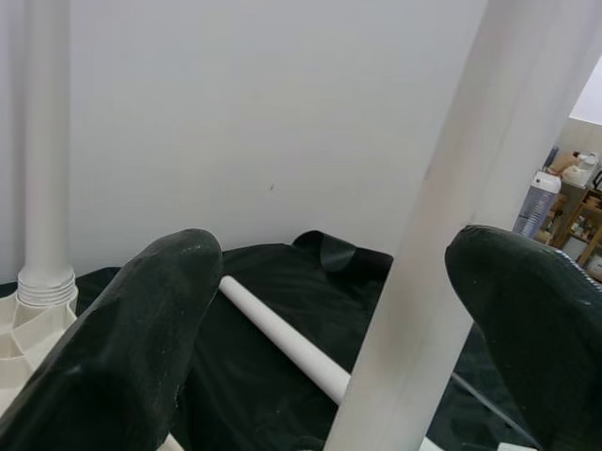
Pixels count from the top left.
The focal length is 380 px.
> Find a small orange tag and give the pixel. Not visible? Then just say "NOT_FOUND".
NOT_FOUND
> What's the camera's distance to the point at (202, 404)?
37.7 centimetres
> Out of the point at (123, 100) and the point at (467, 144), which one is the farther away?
the point at (123, 100)
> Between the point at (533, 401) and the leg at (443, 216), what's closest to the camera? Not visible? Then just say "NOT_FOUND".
the point at (533, 401)
